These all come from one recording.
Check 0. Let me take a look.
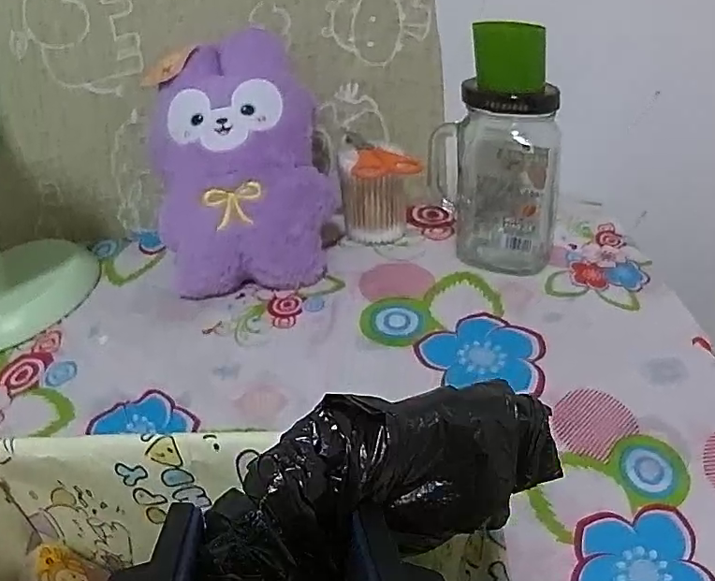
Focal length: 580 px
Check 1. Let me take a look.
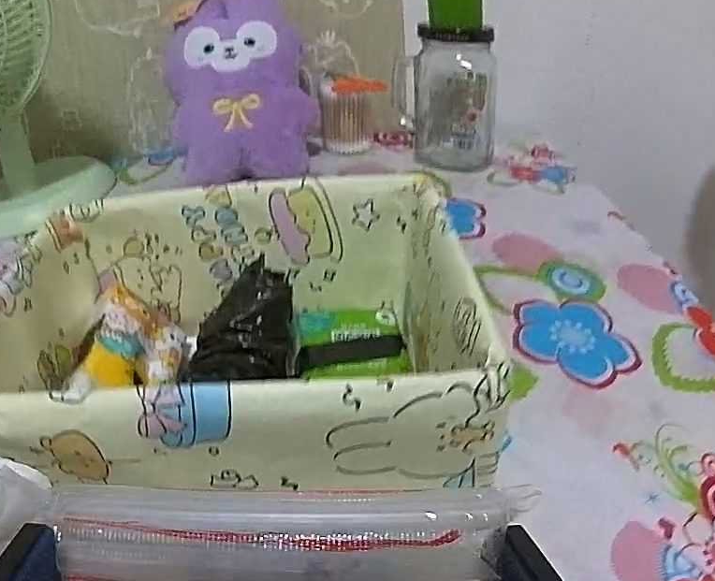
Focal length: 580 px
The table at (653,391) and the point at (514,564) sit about 23.9 cm from each other.
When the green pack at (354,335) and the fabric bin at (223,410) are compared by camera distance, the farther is the green pack.
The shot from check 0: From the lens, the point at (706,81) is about 49.0 cm away.
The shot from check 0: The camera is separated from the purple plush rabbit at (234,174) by 40.5 cm.
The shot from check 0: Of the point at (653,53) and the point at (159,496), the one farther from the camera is the point at (653,53).
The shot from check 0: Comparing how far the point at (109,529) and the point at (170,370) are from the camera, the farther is the point at (170,370).
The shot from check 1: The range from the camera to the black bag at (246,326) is 25.4 cm.
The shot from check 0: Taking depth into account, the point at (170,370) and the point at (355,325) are 12.7 cm apart.
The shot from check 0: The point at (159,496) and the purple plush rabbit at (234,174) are 27.3 cm apart.
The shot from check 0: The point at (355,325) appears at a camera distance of 39.1 cm.
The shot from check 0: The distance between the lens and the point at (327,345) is 37.3 cm.
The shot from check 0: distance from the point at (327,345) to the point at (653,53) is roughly 42.9 cm
